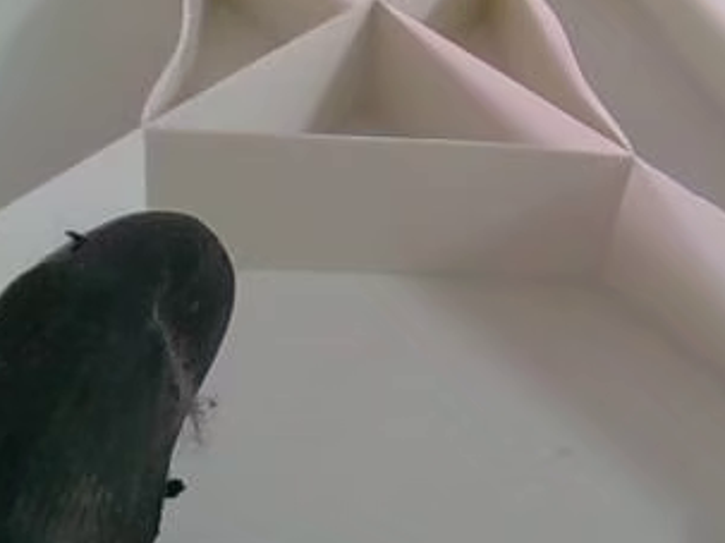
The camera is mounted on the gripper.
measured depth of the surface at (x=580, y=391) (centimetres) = 20
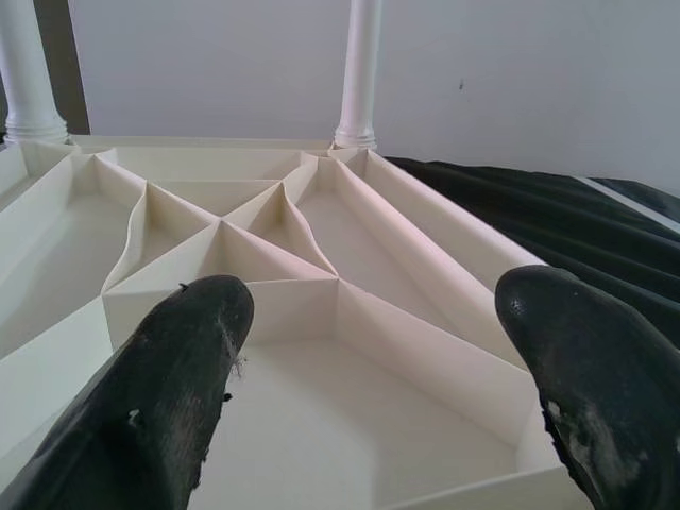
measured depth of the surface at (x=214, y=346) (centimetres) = 8
